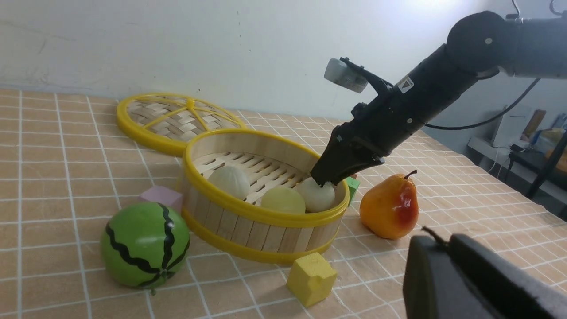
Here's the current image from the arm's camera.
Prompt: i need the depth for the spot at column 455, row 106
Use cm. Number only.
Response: 120.9

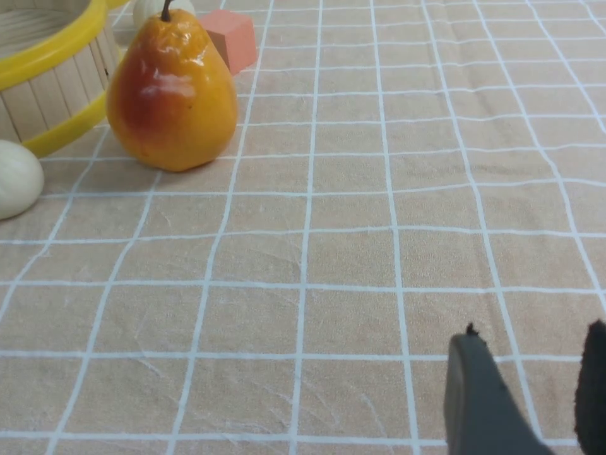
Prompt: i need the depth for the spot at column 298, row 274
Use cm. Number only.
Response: 29.8

